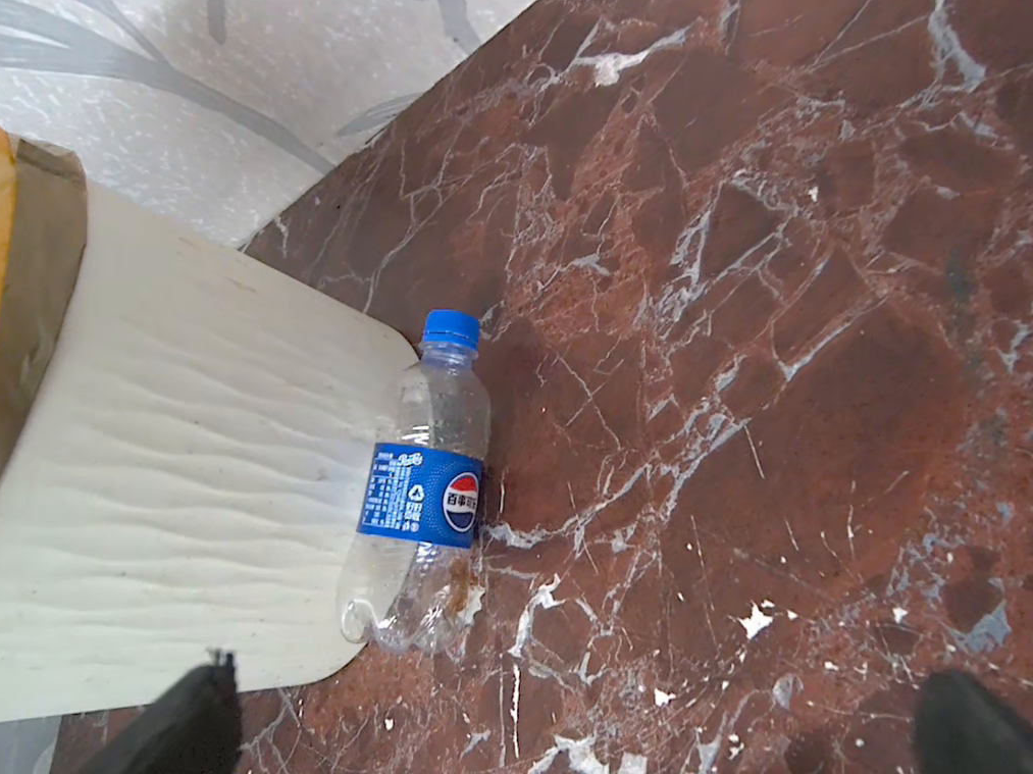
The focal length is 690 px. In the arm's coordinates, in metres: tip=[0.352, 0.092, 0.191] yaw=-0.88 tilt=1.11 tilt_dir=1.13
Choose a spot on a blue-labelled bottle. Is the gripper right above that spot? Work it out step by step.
Blue-labelled bottle: pixel (405, 591)
Spot straight below the gripper: (933, 692)
Error right in the picture ~ -0.246 m
Error up in the picture ~ 0.045 m
Picture right, in the arm's axes = (cos(yaw), sin(yaw)) = (cos(-0.88), sin(-0.88)) = (0.637, -0.771)
Picture up, in the arm's axes = (-sin(yaw), cos(yaw)) = (0.771, 0.637)
Move = error right * picture right + error up * picture up = -0.246 * (0.637, -0.771) + 0.045 * (0.771, 0.637) = (-0.122, 0.218) m
Target = tip + move = (0.352, 0.092) + (-0.122, 0.218) = (0.230, 0.310) m
Distance to move = sqrt((-0.122)**2 + 0.218**2) = 0.250 m
Lined up (within 0.02 m)? 0.250 >= 0.02, so no
